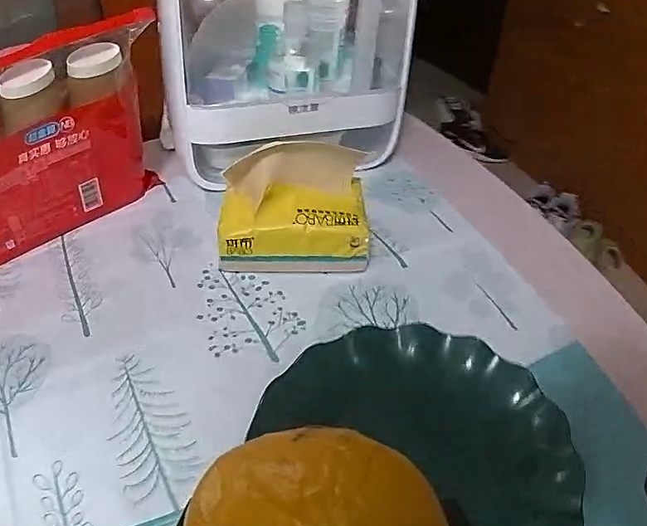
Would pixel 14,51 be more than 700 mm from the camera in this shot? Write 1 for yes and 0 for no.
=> 0
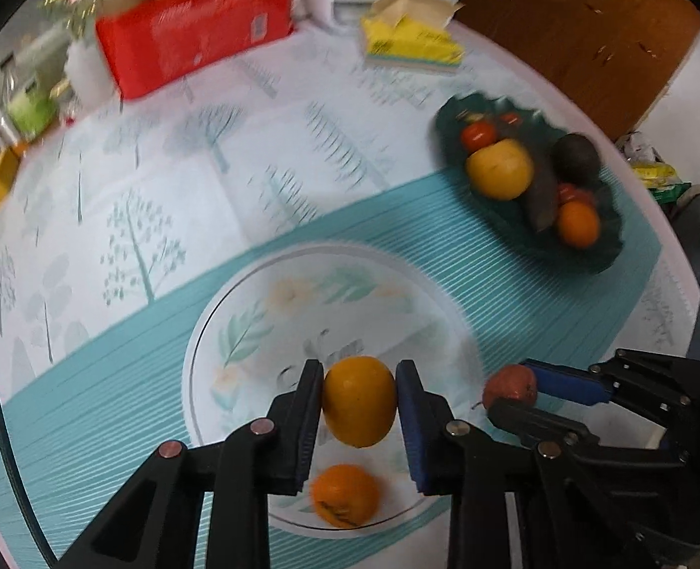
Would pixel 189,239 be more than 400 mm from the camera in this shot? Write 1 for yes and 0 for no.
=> 0
